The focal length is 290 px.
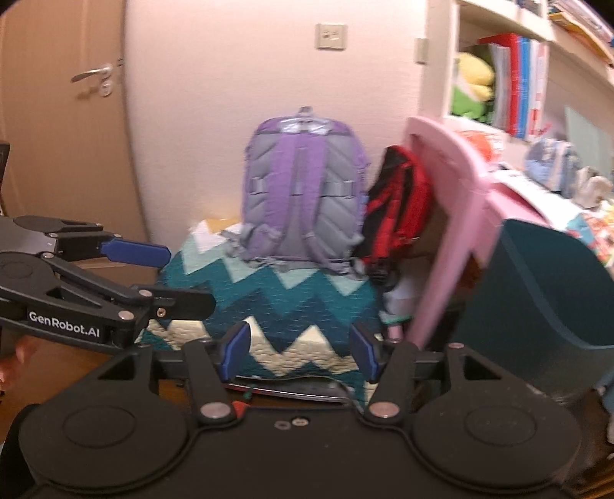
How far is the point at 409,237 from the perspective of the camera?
65.2 centimetres

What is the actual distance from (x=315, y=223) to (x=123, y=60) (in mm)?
841

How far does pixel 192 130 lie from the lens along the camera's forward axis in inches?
32.79

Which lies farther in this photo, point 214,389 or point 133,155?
point 133,155

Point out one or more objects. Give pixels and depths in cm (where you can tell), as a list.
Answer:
- door [65, 115]
- chevron quilt [276, 307]: 66.2 cm

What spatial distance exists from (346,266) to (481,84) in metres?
0.609

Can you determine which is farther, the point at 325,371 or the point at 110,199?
the point at 110,199

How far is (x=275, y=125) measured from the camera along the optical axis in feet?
2.394

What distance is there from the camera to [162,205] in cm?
100.8

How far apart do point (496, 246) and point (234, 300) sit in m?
0.567

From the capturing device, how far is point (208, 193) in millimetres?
965

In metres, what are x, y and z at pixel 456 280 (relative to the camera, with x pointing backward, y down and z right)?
(-0.460, 0.034, 0.276)

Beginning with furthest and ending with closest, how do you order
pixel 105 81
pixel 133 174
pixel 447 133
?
1. pixel 133 174
2. pixel 105 81
3. pixel 447 133

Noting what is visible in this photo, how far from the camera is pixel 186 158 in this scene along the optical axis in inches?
35.15

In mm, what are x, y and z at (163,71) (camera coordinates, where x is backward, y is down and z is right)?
(-709, -626, -458)

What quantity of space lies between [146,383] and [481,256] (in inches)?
17.99

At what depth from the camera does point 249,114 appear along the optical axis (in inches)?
31.20

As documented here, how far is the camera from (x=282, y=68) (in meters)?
0.702
